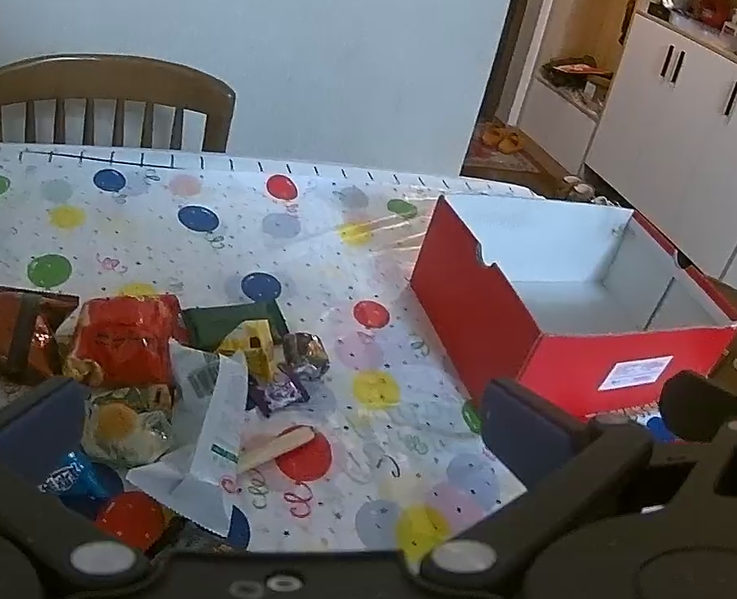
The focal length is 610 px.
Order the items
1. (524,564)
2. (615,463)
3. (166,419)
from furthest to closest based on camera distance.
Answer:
(166,419) > (615,463) > (524,564)

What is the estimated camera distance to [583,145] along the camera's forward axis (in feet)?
9.09

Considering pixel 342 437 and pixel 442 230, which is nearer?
pixel 342 437

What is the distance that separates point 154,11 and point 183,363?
41.11 inches

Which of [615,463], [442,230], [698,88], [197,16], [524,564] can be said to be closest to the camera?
[524,564]

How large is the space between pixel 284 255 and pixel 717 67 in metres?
2.14

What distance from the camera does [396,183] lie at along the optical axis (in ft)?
2.66

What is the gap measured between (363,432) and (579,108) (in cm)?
273.2

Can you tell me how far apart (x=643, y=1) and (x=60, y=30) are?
2372mm

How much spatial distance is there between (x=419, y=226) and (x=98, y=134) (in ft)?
2.03

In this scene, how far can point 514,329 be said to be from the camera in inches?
18.31

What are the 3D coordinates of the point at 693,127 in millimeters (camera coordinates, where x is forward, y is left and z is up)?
(2119, -1310, 637)

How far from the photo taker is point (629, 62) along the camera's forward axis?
7.830 ft

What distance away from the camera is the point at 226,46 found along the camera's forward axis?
1.25 metres

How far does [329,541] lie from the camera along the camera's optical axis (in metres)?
0.38

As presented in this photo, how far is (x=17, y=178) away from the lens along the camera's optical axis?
0.60 m

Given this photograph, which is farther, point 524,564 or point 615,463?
point 615,463

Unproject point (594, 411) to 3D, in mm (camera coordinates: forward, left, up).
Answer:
(527, -207, -104)

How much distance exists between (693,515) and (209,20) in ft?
4.42

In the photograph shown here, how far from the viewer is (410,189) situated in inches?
31.58

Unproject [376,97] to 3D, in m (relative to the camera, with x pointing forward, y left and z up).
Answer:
(1.441, -0.026, 0.491)

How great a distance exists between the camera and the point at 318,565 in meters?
0.06

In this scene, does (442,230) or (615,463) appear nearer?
(615,463)
